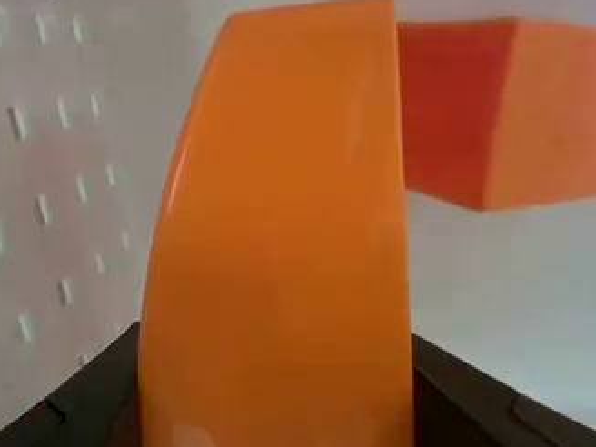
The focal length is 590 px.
**Camera distance of the block near (x=275, y=331) in centimeters?**
7.7 cm.

**Need depth of point (x=371, y=362) from the camera. Report lengths in centimeters.**
7.7 cm.

**I'd like the distance from the camera to point (x=484, y=307). Report lengths in centimeters.**
17.5 cm.

**Point (x=355, y=251) — depth in centimeters?**
7.8 cm.

**Can you tell how far point (x=226, y=340) is from the camera in centimeters?**
7.6 cm.

